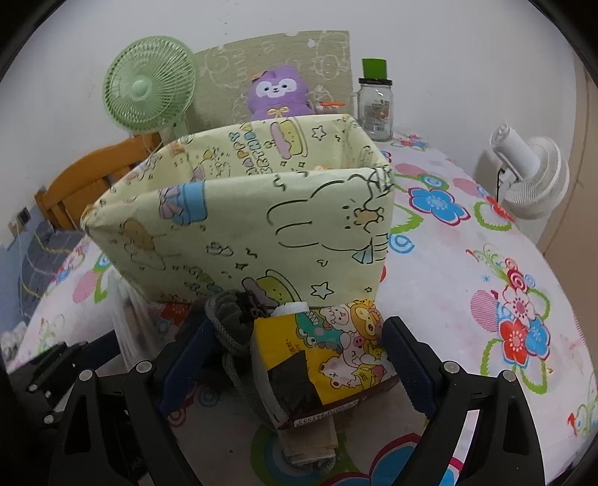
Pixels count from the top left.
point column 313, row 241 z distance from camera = 107 mm
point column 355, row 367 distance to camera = 91 mm
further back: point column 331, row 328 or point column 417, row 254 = point column 417, row 254
